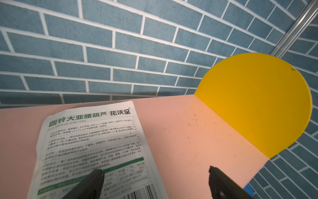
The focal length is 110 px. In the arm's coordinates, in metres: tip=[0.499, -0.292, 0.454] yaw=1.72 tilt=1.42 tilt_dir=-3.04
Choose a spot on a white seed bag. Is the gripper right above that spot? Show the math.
White seed bag: at (92, 145)
Going straight down, the gripper lands at: (145, 188)
Gap right in the image ≈ -0.067 m
Gap up in the image ≈ 0.036 m
Image right, in the arm's axes = (cos(yaw), sin(yaw)) = (cos(1.72), sin(1.72)) = (-0.149, 0.989)
Image up, in the arm's axes = (-sin(yaw), cos(yaw)) = (-0.989, -0.149)
Move = gap right * image right + gap up * image up = -0.067 * (-0.149, 0.989) + 0.036 * (-0.989, -0.149) = (-0.026, -0.072) m
Target = tip + move = (0.499, -0.292) + (-0.026, -0.072) = (0.473, -0.364) m
Distance to move = sqrt((-0.026)^2 + (-0.072)^2) = 0.077 m
Lined up (within 0.02 m)? 0.077 >= 0.02, so no
